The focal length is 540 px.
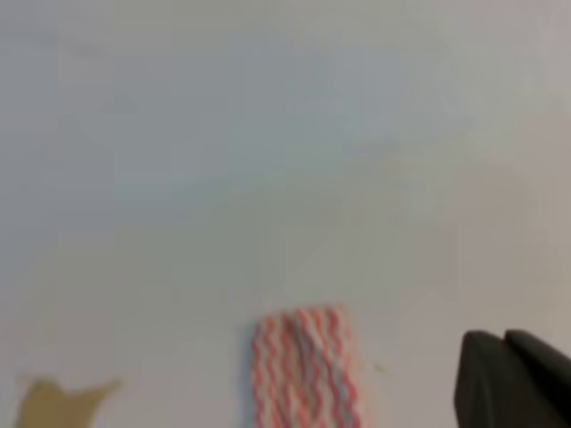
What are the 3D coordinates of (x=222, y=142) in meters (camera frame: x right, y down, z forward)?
(-0.053, -0.088, 0.542)

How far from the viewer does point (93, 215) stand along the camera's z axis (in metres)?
0.538

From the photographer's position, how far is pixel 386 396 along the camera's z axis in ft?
1.258

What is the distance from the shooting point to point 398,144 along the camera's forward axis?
0.531 meters

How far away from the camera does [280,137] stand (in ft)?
1.778

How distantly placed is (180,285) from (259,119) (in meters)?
0.181

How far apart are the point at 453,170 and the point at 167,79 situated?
28.0 cm

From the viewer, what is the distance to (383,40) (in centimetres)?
51.6

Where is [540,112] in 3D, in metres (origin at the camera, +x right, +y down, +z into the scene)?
(0.249, -0.110, 0.515)

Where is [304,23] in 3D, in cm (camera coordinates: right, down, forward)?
(2.7, -19.2, 50.9)

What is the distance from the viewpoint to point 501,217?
457 mm

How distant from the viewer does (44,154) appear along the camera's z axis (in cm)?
54.7

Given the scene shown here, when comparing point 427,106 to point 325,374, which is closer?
point 325,374

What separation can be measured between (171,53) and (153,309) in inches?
9.38

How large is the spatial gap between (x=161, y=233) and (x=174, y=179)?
6.0 centimetres

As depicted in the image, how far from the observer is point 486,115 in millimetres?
526

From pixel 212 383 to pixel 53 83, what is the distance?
1.093 ft

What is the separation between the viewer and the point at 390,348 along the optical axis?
40.5 centimetres

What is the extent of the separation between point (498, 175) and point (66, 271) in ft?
1.310
